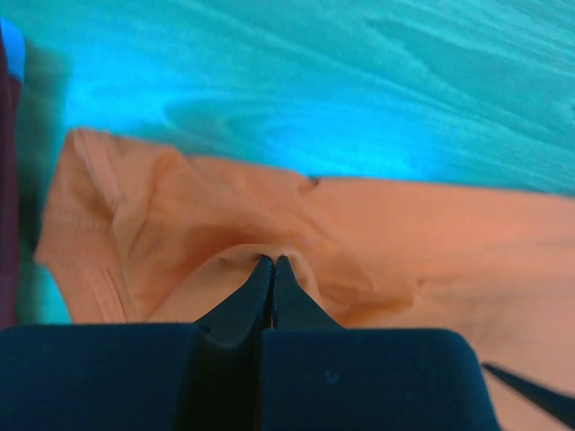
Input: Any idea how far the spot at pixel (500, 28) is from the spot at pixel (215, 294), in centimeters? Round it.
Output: around 25 centimeters
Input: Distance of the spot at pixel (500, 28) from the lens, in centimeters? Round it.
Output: around 23 centimeters
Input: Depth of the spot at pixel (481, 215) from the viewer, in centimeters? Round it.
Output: around 26 centimeters
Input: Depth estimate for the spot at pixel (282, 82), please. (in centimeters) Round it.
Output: around 20 centimeters
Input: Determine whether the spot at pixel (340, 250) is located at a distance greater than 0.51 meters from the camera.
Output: no
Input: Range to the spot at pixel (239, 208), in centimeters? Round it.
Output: around 19 centimeters
